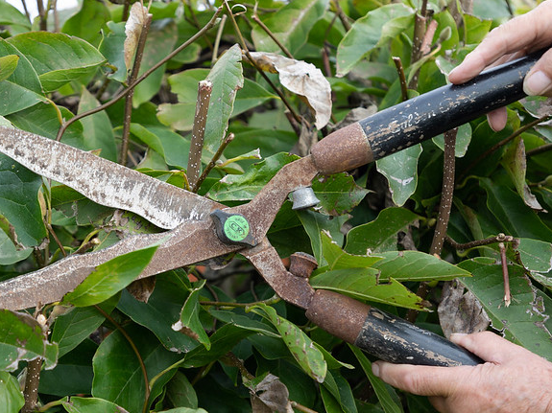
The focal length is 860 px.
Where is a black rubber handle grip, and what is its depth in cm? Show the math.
Location: (445, 106)
Edge pixels: (369, 141), (543, 51)
Span in pixels = sqrt((543 - 369)^2 + (141 - 51)^2) = 196 px
Real span: about 17.0 cm
Distance = focal length * real span / span in pixels = 860 * 17.0 / 196 = 74.6 cm
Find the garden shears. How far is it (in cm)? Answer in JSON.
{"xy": [254, 217], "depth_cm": 74.4}
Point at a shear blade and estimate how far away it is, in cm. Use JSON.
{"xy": [94, 174], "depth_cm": 72.9}
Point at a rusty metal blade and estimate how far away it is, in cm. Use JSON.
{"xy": [84, 263], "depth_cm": 68.7}
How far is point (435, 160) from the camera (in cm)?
87.3
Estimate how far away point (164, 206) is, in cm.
74.0
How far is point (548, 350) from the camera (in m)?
0.76
